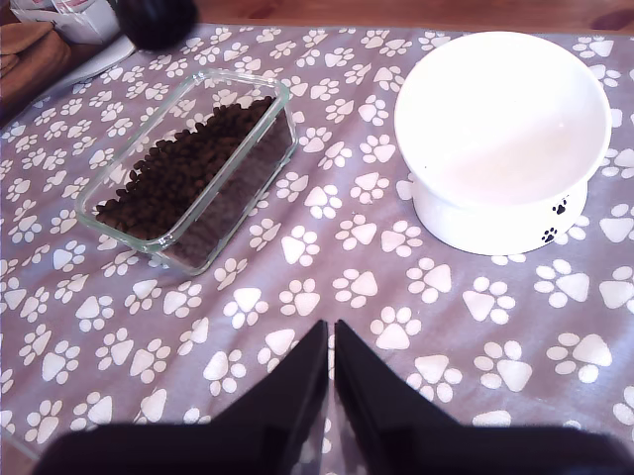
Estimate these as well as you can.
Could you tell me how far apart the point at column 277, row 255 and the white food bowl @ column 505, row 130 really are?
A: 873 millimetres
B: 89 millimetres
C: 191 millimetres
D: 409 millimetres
C: 191 millimetres

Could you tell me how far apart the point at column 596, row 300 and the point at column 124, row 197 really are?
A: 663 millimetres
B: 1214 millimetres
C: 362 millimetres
C: 362 millimetres

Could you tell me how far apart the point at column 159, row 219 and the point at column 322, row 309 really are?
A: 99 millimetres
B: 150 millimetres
B: 150 millimetres

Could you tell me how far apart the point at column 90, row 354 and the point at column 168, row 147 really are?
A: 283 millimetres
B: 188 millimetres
B: 188 millimetres

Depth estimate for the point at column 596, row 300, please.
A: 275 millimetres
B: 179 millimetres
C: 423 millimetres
A: 275 millimetres

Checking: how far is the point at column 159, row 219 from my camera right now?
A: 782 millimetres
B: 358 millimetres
B: 358 millimetres

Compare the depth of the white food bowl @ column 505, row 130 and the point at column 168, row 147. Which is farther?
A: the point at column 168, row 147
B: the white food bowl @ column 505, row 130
A: the point at column 168, row 147

